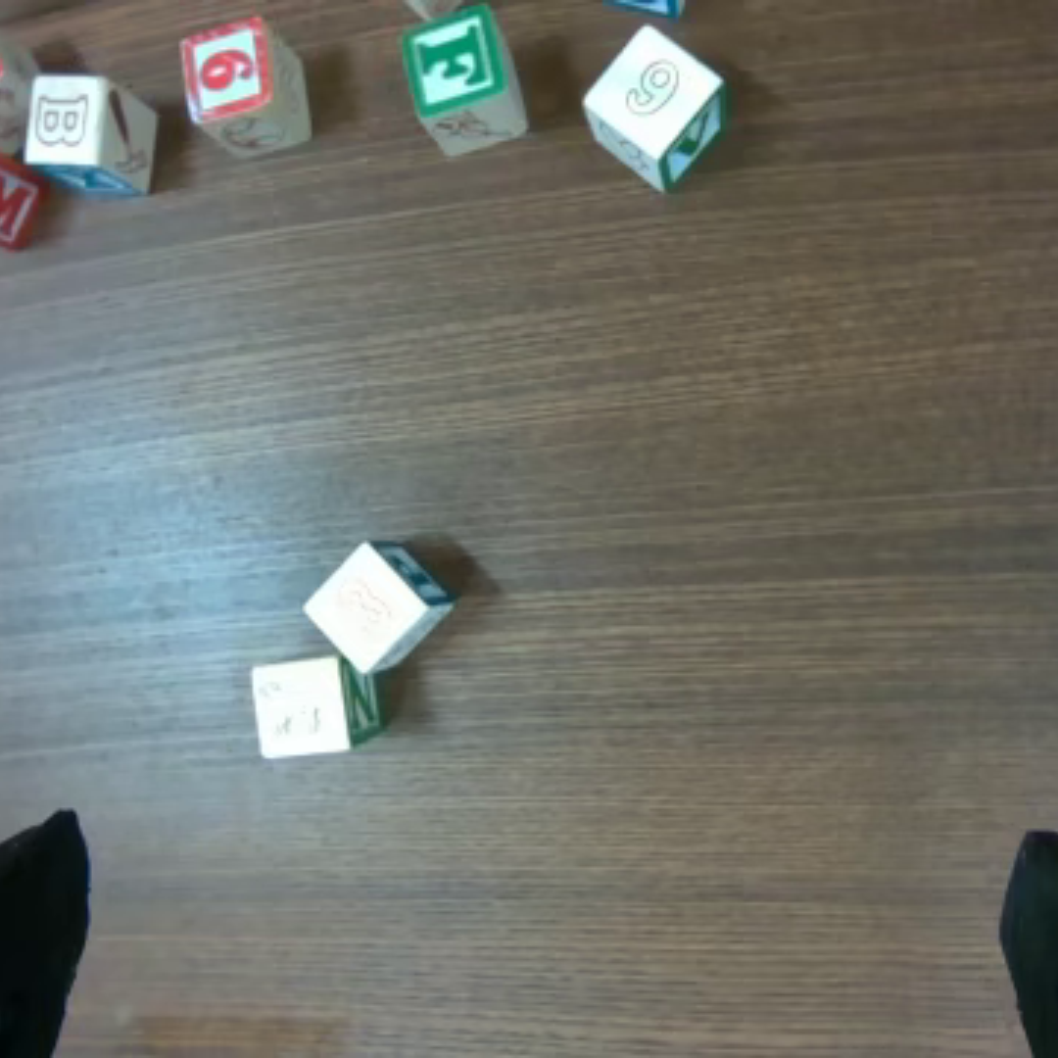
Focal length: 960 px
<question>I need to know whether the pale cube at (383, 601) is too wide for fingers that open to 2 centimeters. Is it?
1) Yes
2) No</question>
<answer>1</answer>
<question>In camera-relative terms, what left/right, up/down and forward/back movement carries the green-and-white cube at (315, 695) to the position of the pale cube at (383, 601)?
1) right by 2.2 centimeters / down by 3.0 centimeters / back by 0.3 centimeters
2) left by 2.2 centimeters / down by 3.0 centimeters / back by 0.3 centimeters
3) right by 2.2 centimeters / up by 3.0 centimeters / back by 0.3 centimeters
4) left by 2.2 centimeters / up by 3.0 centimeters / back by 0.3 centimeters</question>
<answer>3</answer>
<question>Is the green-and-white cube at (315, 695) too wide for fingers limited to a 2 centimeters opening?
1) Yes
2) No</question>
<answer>1</answer>
